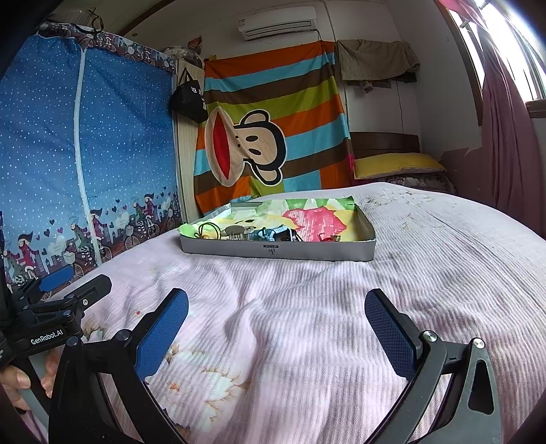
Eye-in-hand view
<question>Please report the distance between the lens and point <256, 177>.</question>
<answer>5.0 ft from the camera.</answer>
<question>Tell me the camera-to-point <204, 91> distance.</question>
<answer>Around 4.8 ft.</answer>
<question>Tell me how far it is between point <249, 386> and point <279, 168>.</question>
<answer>Roughly 5.3 ft.</answer>
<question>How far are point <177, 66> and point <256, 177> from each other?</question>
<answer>Best guess: 3.8 ft.</answer>
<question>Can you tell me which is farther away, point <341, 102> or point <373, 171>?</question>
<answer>The more distant is point <341, 102>.</answer>
